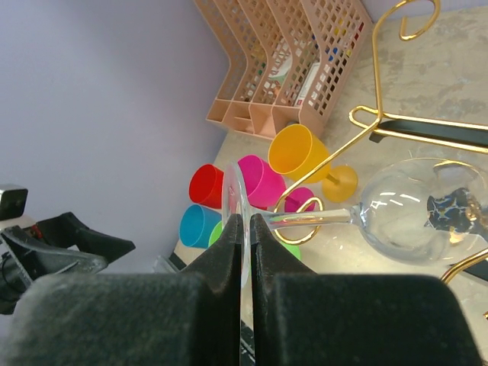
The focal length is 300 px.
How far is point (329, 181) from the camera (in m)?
0.584
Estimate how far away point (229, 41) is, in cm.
79.8
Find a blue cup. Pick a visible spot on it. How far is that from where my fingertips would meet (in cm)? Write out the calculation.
Where the fingertips would meet: at (246, 218), depth ≈ 15.0 cm
Blue cup: at (200, 215), depth ≈ 61.4 cm
Ahead = object depth - fingertip depth = 61.4 - 15.0 = 46.4 cm
Right of the fingertips ≈ -9.8 cm
Down from the fingertips ≈ 4.2 cm
Distance = sqrt(ahead^2 + right^2 + down^2) = sqrt(46.4^2 + (-9.8)^2 + 4.2^2) = 47.6 cm
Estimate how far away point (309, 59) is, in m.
0.674
